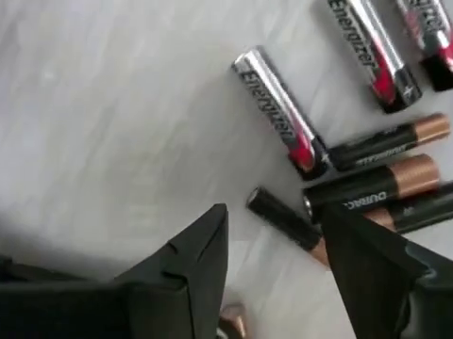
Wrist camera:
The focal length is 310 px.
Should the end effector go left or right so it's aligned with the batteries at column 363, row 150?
right
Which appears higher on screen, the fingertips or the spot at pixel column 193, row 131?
the spot at pixel column 193, row 131
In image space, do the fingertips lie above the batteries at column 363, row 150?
no
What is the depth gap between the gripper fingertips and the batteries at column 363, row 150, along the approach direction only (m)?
0.014
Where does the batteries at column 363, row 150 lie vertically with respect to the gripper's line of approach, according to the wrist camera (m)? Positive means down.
-0.023
